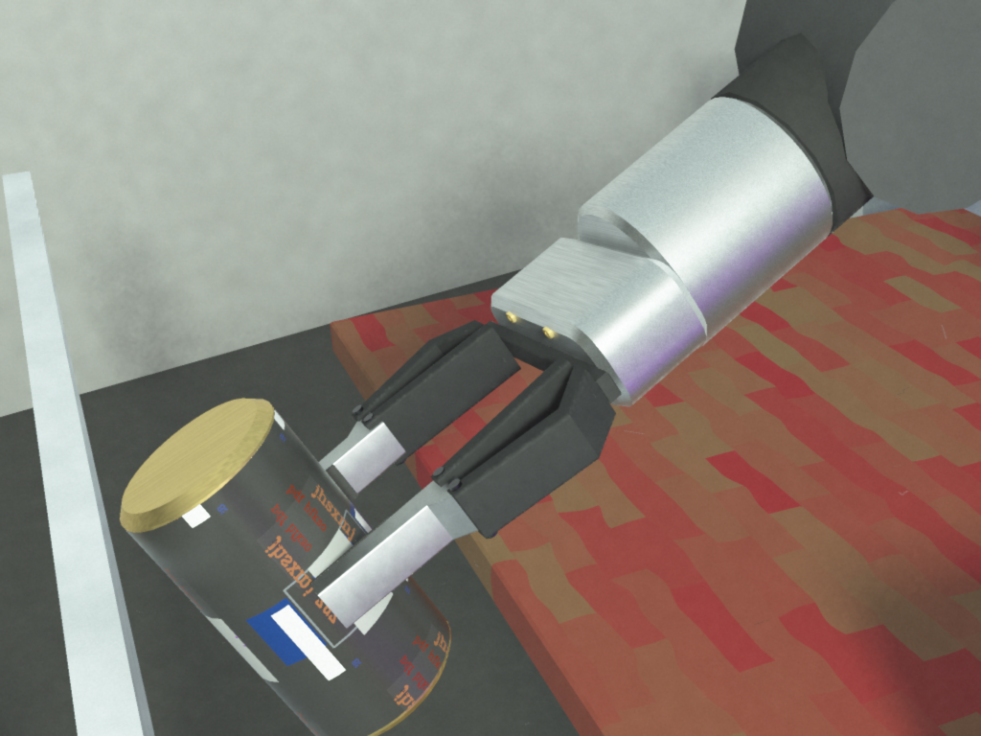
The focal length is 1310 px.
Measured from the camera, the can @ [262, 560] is 44 cm away.
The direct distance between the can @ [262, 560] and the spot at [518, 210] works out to 297 cm.
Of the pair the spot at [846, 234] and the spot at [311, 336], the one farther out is the spot at [311, 336].
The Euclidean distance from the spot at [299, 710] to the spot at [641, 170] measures 24 cm.
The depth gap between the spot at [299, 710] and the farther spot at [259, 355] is 258 cm.
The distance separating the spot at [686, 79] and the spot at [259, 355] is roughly 137 cm.
